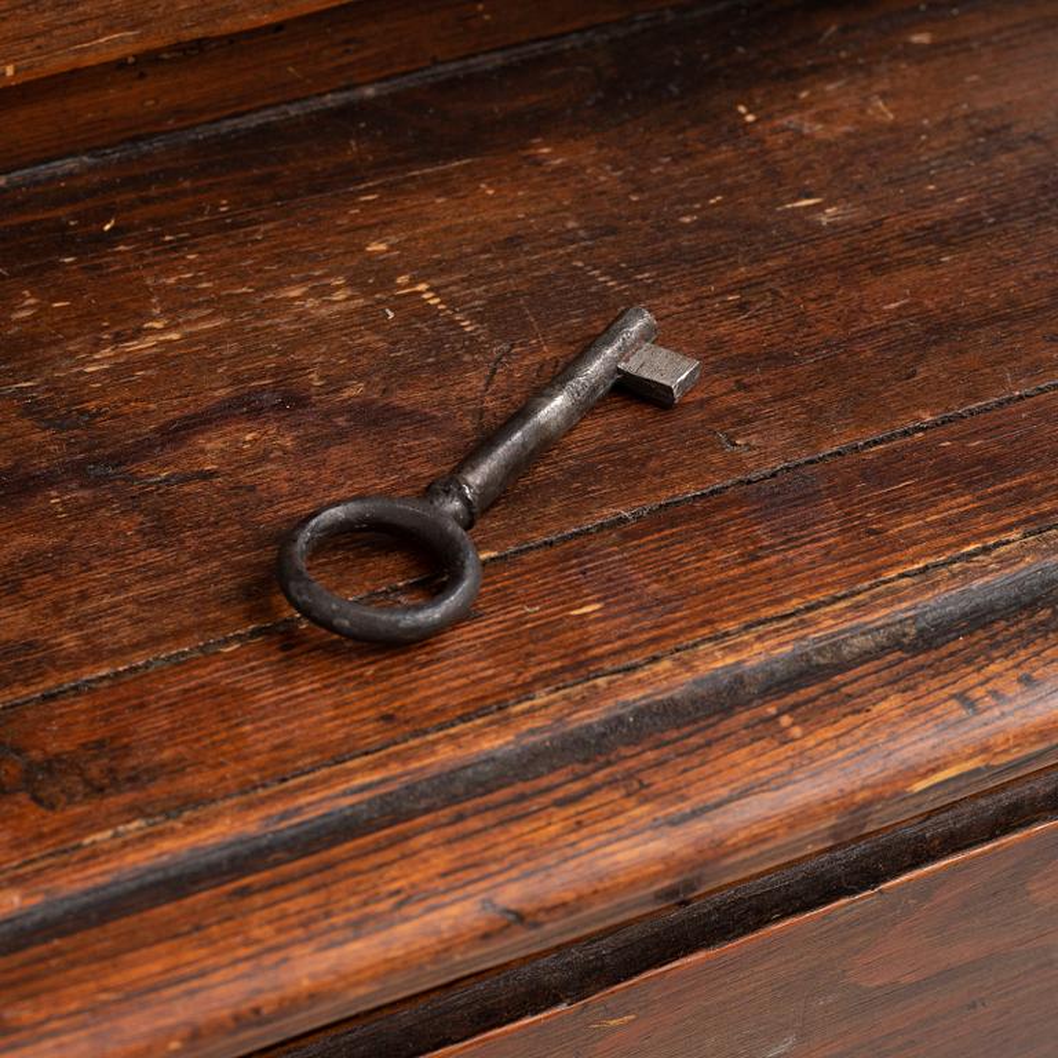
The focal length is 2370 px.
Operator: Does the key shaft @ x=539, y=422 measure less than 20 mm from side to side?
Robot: yep
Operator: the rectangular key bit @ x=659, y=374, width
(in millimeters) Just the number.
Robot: 11
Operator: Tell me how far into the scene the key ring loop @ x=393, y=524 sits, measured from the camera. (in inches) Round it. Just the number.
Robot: 16
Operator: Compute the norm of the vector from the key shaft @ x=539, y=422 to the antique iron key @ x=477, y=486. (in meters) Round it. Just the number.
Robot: 0.02
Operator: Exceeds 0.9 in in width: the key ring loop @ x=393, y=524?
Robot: yep
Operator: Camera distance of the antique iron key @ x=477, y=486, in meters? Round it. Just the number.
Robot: 0.42
